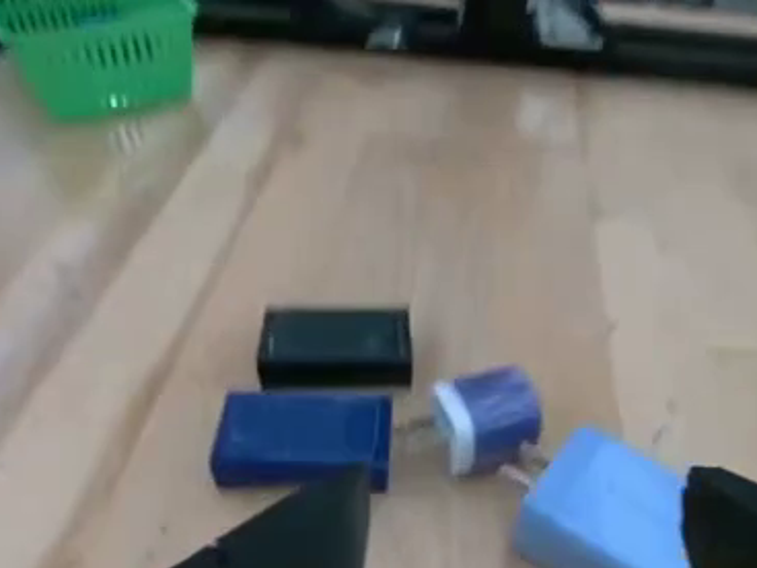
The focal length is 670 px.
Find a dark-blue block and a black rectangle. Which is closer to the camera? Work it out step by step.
Dark-blue block: at (293, 435), depth ~ 23.5 cm
Black rectangle: at (323, 346), depth ~ 26.7 cm
Compare the depths: 23.5 < 26.7
Closer: dark-blue block
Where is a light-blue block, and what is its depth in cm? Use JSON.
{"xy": [599, 534], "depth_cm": 20.3}
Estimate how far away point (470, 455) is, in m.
0.23
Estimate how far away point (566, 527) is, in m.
0.20
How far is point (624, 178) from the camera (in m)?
0.41
